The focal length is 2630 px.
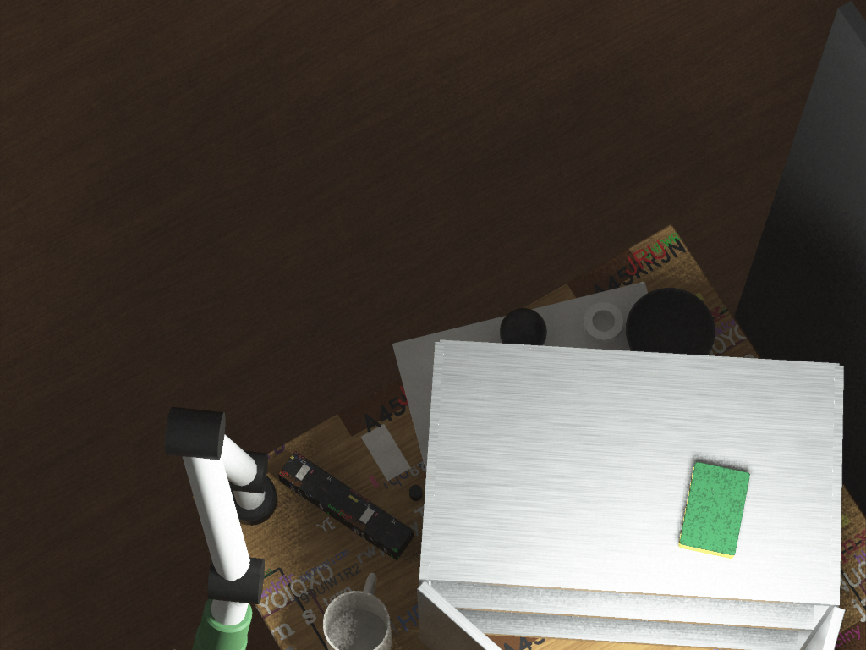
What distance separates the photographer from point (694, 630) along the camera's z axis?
3592 millimetres

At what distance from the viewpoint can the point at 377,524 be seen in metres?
3.608

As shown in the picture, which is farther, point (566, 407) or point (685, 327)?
point (685, 327)

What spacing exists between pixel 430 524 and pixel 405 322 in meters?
1.294

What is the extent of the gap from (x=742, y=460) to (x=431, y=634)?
1.587 ft

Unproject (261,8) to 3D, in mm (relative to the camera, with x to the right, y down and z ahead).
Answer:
(-310, -573, 4759)

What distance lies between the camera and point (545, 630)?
3593 millimetres

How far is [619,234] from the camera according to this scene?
182.00 inches

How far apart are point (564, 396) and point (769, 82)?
4.964ft

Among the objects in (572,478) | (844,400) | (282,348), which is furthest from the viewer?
(282,348)

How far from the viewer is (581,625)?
11.794ft

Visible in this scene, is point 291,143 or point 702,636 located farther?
point 291,143

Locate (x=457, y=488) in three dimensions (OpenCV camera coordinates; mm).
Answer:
(30, 207, 3322)

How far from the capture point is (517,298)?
458.8cm

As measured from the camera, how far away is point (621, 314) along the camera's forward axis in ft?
12.213

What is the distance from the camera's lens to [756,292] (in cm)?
437.2

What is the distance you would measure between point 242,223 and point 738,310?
88.1cm
